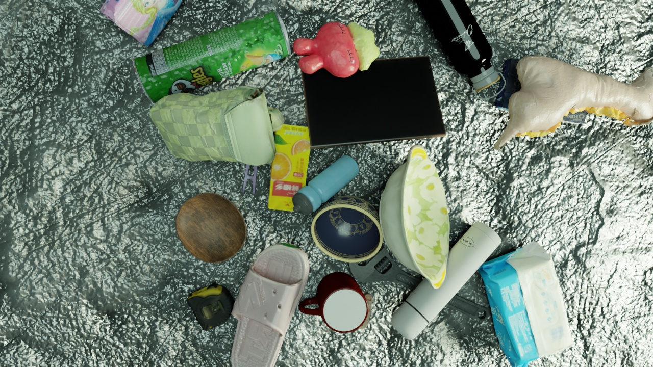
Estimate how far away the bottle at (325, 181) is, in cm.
72.3
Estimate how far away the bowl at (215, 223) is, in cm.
74.5
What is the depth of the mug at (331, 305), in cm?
74.8
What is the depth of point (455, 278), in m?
0.740
